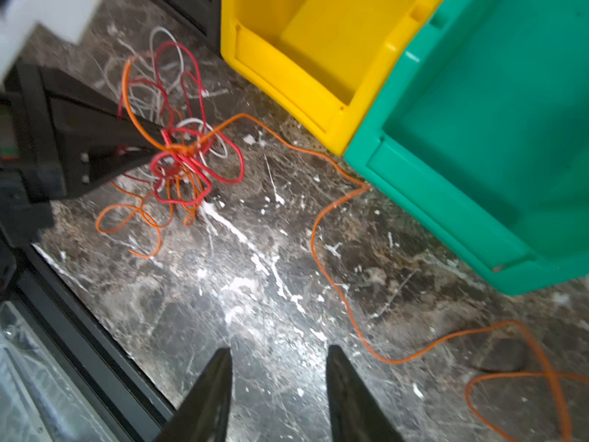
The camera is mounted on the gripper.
(1) please estimate depth for pixel x=555, y=225
Give it in centimetres. Round it.
Solution: 14
(2) How far does pixel x=124, y=32 lie from the point of view of this shot (centimetres)? Round it.
Solution: 24
(3) please estimate depth for pixel x=566, y=96
Give it in centimetres. Round it.
Solution: 17
(4) With pixel x=213, y=408 as zero, what's the depth of pixel x=93, y=130 (centimetres)? Round it.
Solution: 6
